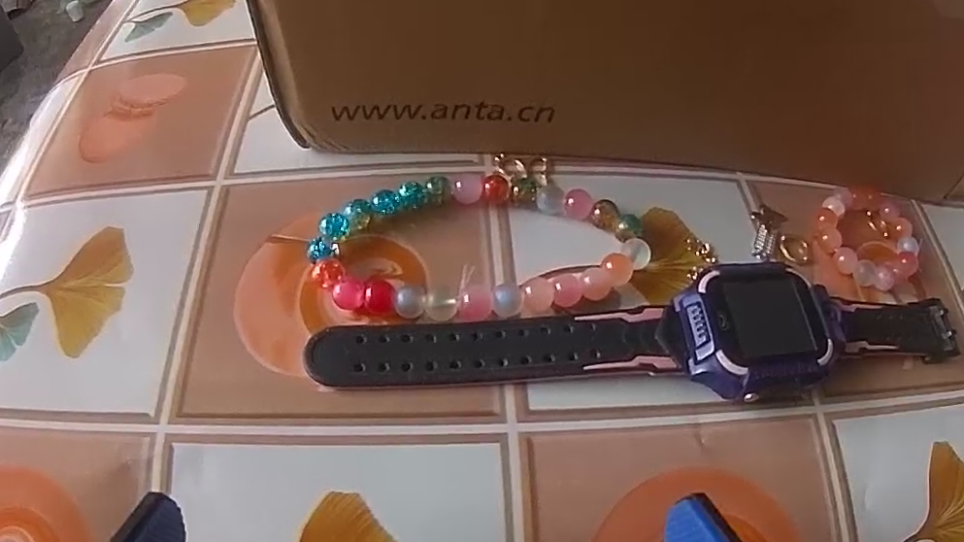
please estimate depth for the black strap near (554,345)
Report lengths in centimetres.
The black strap near (554,345) sits about 16.8 cm away.
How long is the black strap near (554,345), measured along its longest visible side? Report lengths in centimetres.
I'd guess 10.4 cm.
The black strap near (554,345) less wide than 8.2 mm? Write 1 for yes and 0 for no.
0
